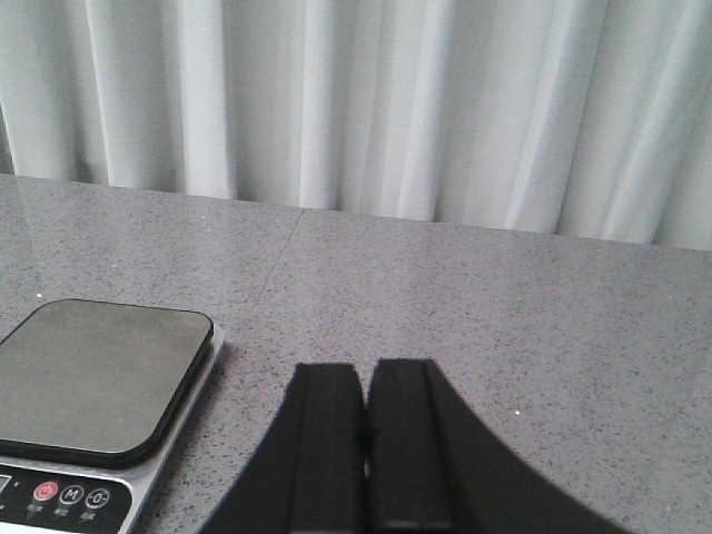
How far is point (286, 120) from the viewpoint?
69.4 centimetres

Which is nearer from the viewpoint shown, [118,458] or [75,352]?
[118,458]

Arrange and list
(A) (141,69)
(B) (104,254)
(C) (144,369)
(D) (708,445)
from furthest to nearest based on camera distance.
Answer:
1. (A) (141,69)
2. (B) (104,254)
3. (D) (708,445)
4. (C) (144,369)

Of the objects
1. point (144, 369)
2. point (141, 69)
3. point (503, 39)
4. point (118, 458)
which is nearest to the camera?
point (118, 458)

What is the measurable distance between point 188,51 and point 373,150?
249mm

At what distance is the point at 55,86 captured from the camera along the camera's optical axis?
704 millimetres

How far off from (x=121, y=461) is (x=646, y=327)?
0.460 m

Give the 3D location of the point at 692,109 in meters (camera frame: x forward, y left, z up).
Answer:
(0.624, -0.384, 0.163)

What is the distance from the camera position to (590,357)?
474 mm

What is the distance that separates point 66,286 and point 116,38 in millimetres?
316

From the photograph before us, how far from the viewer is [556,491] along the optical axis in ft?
0.228

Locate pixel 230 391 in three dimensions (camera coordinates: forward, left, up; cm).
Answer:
(40.7, 9.0, -10.1)

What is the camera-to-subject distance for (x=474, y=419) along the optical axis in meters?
0.087

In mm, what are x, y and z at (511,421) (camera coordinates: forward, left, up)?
(400, -115, -121)

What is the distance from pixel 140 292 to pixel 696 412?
478 mm

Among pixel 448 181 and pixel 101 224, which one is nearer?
pixel 101 224

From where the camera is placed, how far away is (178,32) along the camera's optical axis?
0.658 m

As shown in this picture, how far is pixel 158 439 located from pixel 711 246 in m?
0.686

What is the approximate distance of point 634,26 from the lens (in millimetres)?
601

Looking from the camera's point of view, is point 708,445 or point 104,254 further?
point 104,254

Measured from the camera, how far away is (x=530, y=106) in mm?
650

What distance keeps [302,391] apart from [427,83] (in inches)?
23.13

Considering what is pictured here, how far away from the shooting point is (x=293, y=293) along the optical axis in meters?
0.531
